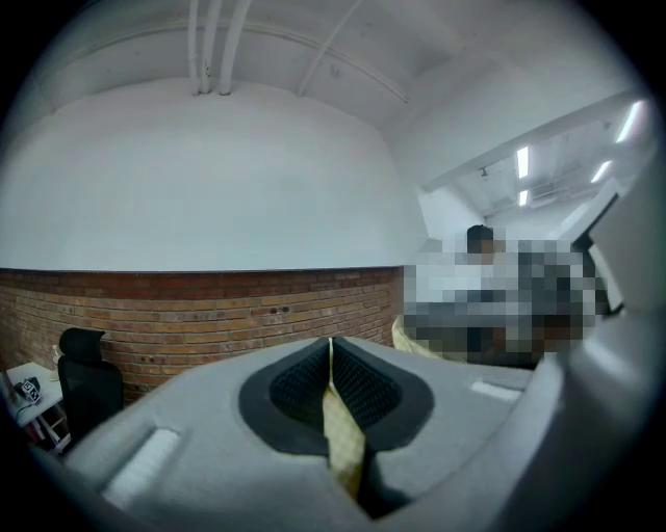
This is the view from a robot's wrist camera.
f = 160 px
The camera sees the surface at (x=220, y=218) at a depth of sixty-six centimetres.
The camera sees the surface at (x=431, y=227) at a depth of one hundred twenty-three centimetres.
The camera sees the surface at (x=355, y=138) at a depth of one hundred twenty-eight centimetres.
The camera sees the surface at (x=385, y=291) at a depth of one hundred thirty-two centimetres.
The camera sees the surface at (x=282, y=268) at a depth of seventy-nine centimetres.
